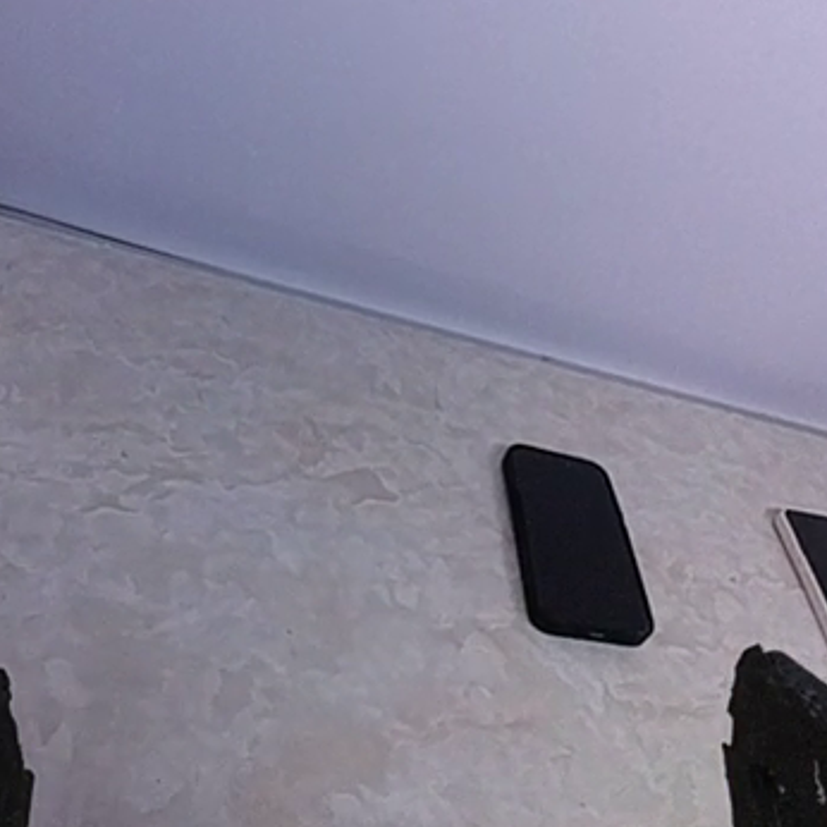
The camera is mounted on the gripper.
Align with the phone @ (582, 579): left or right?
right
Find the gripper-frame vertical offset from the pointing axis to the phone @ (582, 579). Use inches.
9.8 down
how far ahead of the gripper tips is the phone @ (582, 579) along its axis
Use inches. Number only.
10.6
